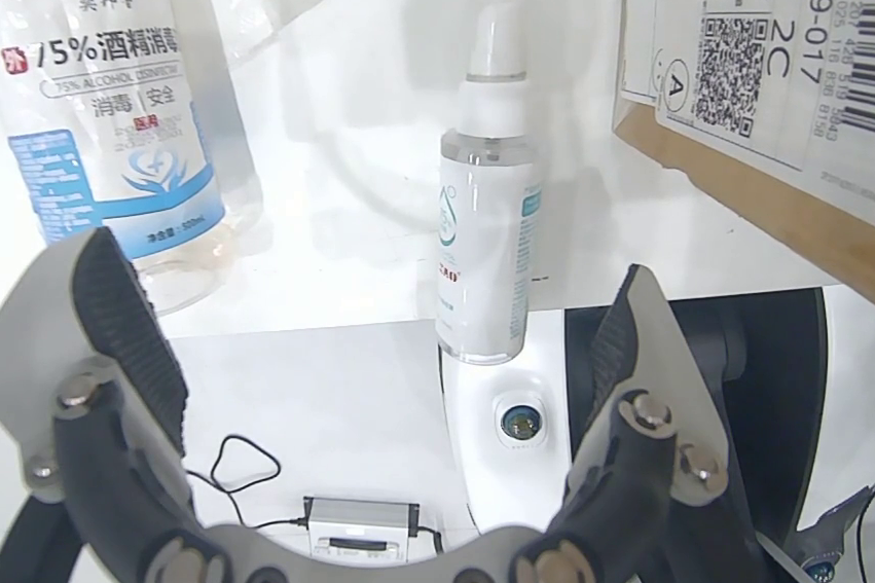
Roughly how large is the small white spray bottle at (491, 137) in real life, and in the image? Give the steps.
Actual size ≈ 13.7 cm
Endpoints: (485, 364), (495, 5)
Size in the image = √((495 - 485)² + (364 - 5)²) = 359 px
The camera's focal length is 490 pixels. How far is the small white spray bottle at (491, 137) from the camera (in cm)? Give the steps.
Depth = focal length · actual size / size in the image = 490 · 13.7 / 359 = 18.7 cm
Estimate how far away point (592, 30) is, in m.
0.184
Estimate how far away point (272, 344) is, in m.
1.017
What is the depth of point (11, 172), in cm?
22.4
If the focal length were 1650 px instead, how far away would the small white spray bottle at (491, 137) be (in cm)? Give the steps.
Depth = focal length · actual size / size in the image = 1650 · 13.7 / 359 = 63.0 cm
